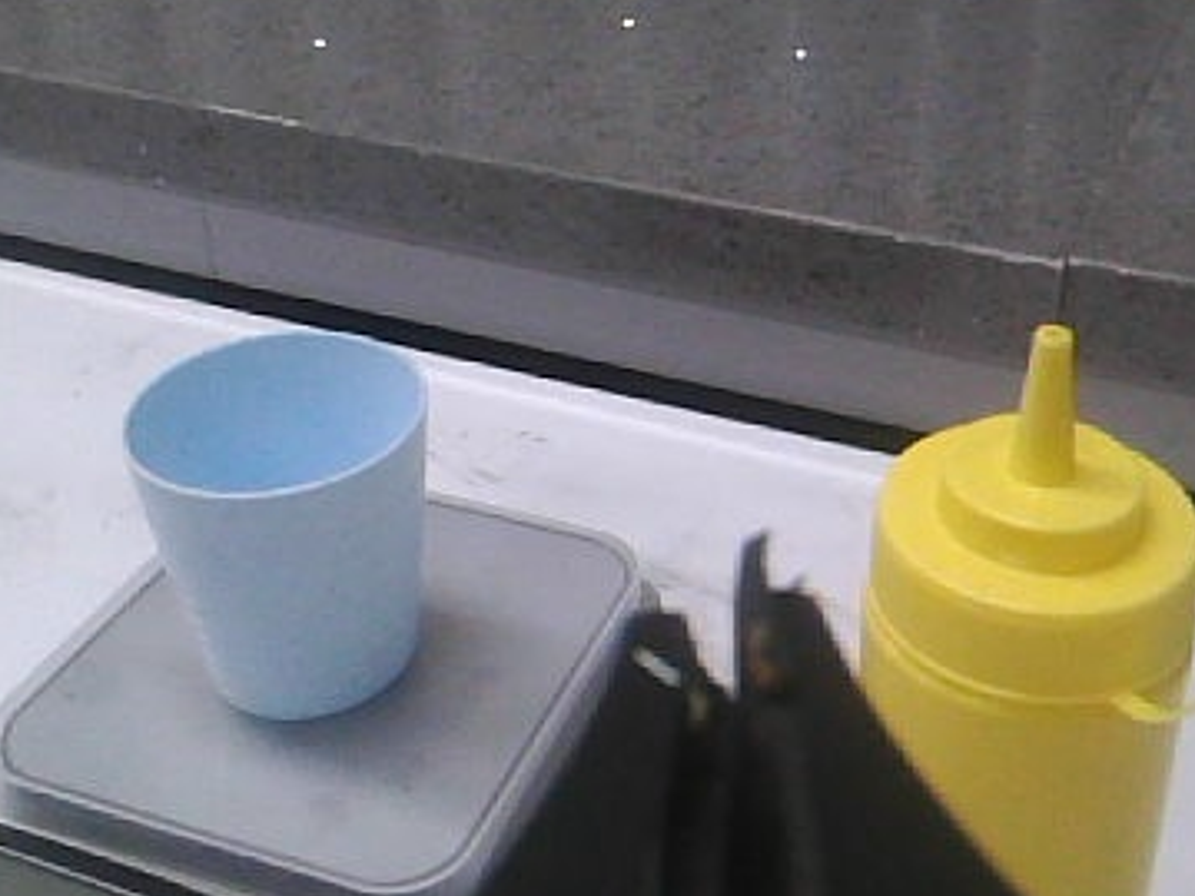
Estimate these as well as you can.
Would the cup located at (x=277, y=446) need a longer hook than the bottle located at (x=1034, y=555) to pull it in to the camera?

yes

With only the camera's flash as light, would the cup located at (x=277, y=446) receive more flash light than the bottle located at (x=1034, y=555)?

no

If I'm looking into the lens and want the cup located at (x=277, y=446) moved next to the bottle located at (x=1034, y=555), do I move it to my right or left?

left

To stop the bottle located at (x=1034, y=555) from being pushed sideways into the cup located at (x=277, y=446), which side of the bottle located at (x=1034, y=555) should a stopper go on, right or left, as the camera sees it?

left

